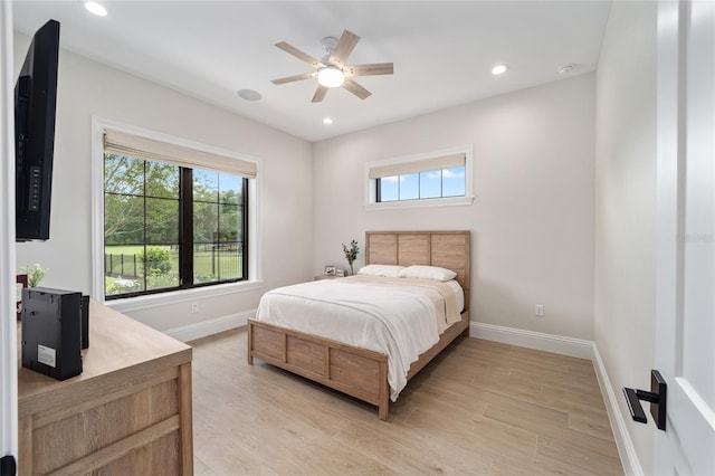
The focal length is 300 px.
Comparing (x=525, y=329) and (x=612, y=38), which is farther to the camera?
(x=525, y=329)

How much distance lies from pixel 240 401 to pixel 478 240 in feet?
9.89

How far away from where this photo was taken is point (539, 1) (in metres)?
2.14

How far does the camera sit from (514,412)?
219 cm

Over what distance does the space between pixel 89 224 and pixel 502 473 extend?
3.77 metres

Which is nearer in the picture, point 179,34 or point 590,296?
point 179,34

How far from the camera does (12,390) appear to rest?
1.55 ft

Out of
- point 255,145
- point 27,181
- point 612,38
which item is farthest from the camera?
point 255,145

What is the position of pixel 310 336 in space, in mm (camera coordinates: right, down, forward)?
(-393, 818, 2512)

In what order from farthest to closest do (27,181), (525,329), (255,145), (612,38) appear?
1. (255,145)
2. (525,329)
3. (612,38)
4. (27,181)

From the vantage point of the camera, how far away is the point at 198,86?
334 cm

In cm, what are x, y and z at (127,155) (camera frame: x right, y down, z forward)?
(-233, -83, 308)

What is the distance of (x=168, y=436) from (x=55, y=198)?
2720mm

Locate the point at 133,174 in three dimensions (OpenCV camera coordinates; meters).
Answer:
(-2.41, -0.68, 3.27)

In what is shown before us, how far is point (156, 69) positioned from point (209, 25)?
3.41ft

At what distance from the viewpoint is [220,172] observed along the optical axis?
3.91m

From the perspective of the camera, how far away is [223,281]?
4.13 meters

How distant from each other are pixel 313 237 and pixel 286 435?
360 centimetres

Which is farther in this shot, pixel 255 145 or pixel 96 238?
pixel 255 145

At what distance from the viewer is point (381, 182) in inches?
186

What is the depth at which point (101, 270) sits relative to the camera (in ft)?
9.53

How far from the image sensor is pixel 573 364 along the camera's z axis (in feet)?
9.70

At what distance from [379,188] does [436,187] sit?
949 mm
